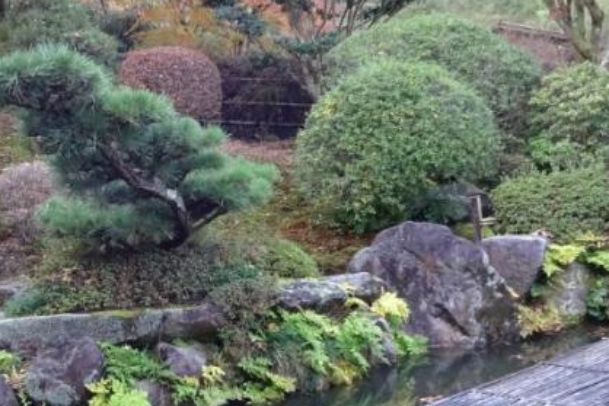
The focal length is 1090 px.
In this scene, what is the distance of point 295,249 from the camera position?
8.93 meters

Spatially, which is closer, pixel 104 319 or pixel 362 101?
pixel 104 319

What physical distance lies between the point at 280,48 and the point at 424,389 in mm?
7130

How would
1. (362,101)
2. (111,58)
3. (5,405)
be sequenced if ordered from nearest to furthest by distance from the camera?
(5,405), (362,101), (111,58)

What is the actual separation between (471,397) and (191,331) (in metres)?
1.94

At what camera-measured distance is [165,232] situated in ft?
25.6

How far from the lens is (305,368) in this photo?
26.4ft

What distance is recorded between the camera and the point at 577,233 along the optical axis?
33.9 feet

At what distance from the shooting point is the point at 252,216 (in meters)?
10.8

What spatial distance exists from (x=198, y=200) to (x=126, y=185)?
56cm

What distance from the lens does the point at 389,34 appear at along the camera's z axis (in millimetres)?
12280

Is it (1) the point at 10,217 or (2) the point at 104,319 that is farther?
(1) the point at 10,217

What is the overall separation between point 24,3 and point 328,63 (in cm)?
380

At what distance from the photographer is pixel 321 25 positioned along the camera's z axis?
14.4 metres

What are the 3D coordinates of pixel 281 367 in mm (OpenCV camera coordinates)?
(-172, 1181, 7934)

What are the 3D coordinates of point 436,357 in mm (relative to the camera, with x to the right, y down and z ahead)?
(1020, 1220, 8944)

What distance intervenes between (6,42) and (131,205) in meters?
5.68

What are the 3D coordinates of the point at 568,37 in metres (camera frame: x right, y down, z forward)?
(3.44, -2.20, 15.00)

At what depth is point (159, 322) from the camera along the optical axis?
25.0 ft

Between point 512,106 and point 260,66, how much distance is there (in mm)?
4219

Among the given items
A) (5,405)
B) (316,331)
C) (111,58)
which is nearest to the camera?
(5,405)

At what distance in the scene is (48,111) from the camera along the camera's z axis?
6715mm

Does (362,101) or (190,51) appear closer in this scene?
(362,101)
